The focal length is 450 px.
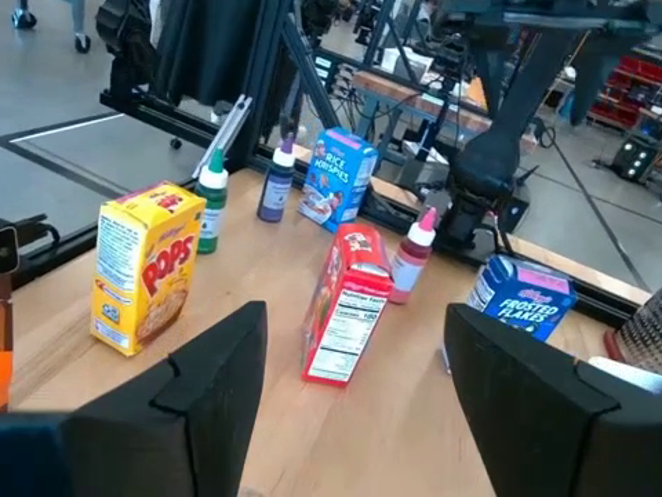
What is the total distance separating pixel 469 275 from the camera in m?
0.65

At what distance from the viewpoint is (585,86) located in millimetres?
380

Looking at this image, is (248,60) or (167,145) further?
(167,145)

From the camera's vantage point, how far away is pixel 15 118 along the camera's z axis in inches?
93.71

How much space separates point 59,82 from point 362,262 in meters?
3.44

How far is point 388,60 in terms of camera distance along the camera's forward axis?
2.08 meters

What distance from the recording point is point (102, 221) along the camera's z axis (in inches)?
11.94

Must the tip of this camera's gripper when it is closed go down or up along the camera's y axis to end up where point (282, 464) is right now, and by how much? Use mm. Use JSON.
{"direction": "down", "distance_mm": 135}

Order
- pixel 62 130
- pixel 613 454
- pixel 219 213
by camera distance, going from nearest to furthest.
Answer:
pixel 613 454 → pixel 219 213 → pixel 62 130

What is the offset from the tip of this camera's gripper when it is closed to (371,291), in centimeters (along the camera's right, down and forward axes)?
(2.3, 1.5, 22.7)

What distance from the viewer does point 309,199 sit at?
0.63m

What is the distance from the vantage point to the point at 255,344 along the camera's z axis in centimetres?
9.1

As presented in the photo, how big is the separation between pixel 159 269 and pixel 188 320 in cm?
8.7

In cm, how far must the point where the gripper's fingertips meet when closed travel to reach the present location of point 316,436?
26.9

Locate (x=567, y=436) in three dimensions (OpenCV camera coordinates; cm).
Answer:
(3.3, 2.7, 6.4)

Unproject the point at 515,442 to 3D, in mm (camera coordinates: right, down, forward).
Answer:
(32, 33, 78)

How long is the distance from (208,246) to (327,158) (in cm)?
20.4

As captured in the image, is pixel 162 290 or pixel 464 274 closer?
pixel 162 290

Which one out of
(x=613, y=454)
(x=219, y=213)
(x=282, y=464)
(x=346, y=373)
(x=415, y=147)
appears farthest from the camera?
(x=415, y=147)

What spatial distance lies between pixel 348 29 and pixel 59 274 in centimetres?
212.7

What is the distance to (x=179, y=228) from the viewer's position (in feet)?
1.10

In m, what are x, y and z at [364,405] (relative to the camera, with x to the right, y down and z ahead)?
(0.029, 0.135, 0.387)

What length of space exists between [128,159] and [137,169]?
115 mm

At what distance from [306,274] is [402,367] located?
6.09 inches

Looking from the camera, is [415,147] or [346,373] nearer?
[346,373]

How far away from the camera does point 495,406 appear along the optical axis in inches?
3.28

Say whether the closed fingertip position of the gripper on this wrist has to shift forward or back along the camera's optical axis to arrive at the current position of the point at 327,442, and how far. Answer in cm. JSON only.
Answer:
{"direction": "forward", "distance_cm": 23.4}
